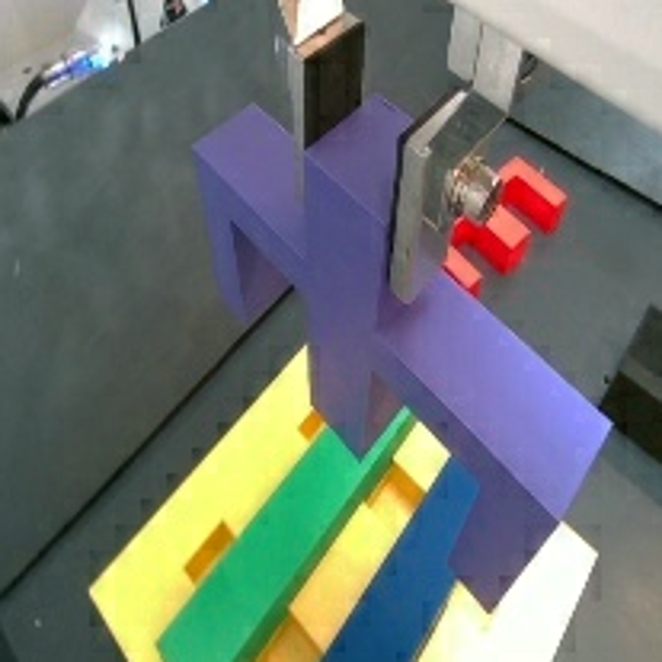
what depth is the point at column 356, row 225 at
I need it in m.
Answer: 0.142 m
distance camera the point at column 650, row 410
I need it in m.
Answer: 0.389 m
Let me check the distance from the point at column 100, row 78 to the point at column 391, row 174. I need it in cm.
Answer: 34.9 cm
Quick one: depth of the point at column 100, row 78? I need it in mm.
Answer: 400 mm
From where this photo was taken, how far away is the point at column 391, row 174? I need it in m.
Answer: 0.142 m
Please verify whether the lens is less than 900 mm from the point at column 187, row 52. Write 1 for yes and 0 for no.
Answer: 1
